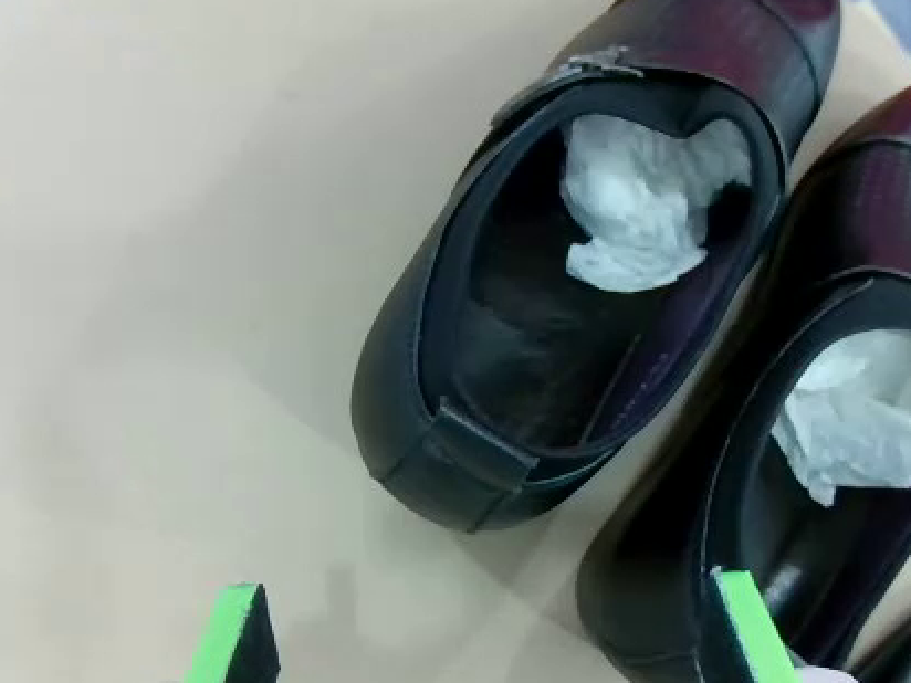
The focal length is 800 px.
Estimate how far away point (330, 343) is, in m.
0.261
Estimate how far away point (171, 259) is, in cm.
25.6
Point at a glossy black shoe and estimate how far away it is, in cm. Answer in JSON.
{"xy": [507, 374], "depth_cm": 23.2}
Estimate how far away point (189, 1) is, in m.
0.271
